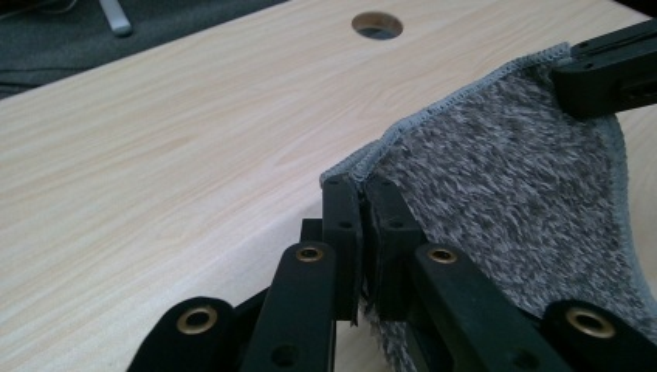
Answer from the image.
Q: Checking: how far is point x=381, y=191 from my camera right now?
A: 9.5 centimeters
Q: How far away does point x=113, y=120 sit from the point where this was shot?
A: 24.3 centimeters
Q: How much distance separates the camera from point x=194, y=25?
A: 138.7 centimeters
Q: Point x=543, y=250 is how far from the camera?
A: 11.9 centimeters
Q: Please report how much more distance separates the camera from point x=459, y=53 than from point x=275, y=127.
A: 6.0 centimeters
